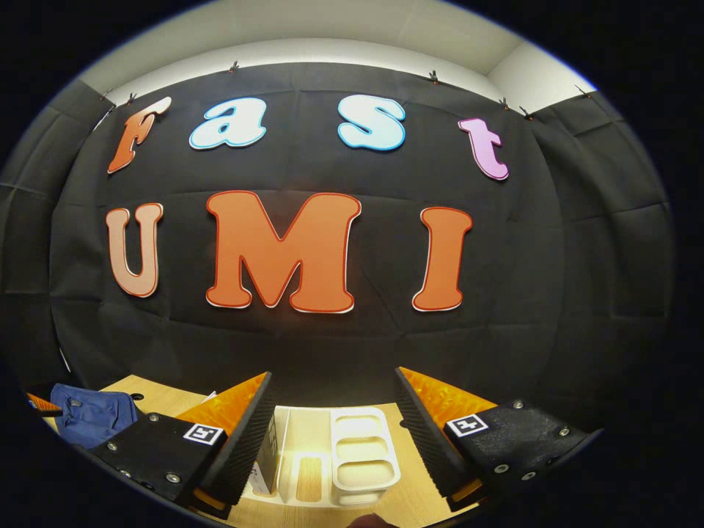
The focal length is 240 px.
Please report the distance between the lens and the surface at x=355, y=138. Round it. About 0.51 m from the camera.
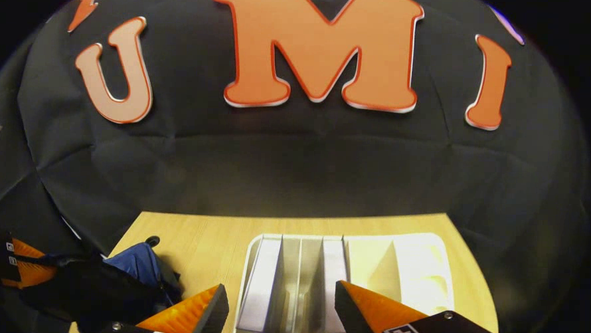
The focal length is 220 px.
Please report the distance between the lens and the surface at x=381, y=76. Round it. About 0.34 m from the camera.
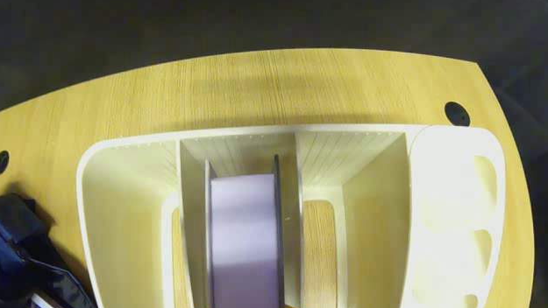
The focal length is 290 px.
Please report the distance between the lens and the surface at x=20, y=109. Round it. About 0.39 m from the camera.
